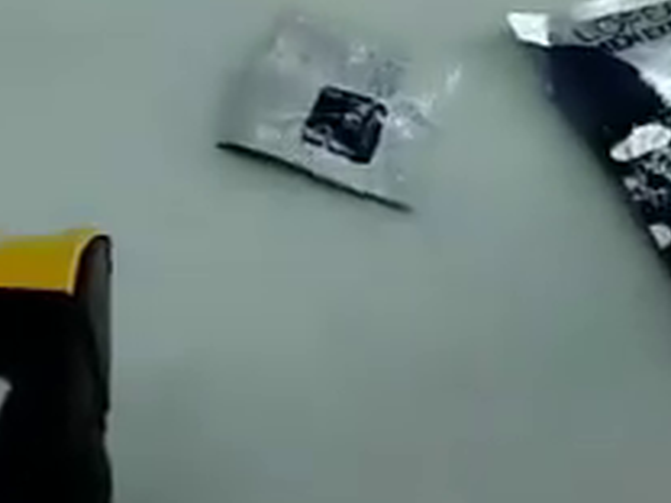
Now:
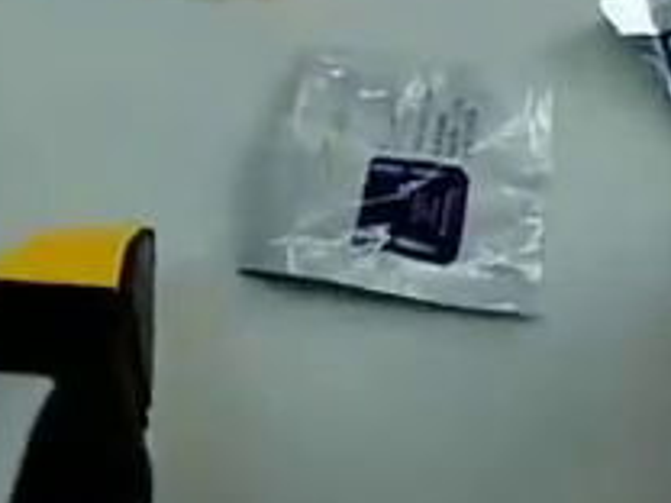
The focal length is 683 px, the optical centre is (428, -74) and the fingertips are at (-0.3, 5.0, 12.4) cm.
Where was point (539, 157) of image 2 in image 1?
[442, 113]
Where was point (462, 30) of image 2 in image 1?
[405, 16]
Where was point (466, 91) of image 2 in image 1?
[396, 57]
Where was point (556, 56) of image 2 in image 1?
[471, 48]
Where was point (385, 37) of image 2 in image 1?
[348, 10]
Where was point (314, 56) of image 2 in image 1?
[292, 16]
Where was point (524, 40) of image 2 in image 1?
[449, 32]
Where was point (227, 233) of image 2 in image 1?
[212, 120]
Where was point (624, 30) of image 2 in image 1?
[522, 37]
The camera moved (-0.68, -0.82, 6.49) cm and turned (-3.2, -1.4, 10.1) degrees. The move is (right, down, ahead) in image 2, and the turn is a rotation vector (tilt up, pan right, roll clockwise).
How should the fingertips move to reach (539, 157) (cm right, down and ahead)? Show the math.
Same point in image 1: (442, 113)
Lens distortion: too large to triangulate
Estimated depth ≈ 14.7 cm
Right of the camera ≈ 2.5 cm
Down from the camera ≈ 5.2 cm
From the fingertips = (right, down, depth) − fingertips = (2.5, 5.2, 14.7) − (-0.3, 5.0, 12.4) = (2.8, 0.2, 2.3) cm
Between the fingers? no
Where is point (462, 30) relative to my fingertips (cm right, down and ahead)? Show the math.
Same point in image 1: (405, 16)
Lens distortion: small
Without the rotation = (405, 16) rotated by (3.2, 1.4, -10.1) degrees = (434, -21)
Parallax in y = -21 − 30 = -51 px
Pixels from centre = -21 − (-74) = 53 px
Depth = (focal length × move down − pixels from centre × move ahead) / parallax = (683 × (-0.82) − 53 × 6.49) / (-51) = (-560.06 − 343.97) / (-51) = -904.03 / (-51) = 17.7 cm
Right of the camera = (x − centre x) × depth / focal length = (462 − 428) × 17.7 / 683 = 0.9 cm
Down from the camera = (y − centre y) × depth / focal length = (30 − (-74)) × 17.7 / 683 = 2.7 cm
From the fingertips = (right, down, depth) − fingertips = (0.9, 2.7, 17.7) − (-0.3, 5.0, 12.4) = (1.2, -2.3, 5.3) cm
Between the fingers? no
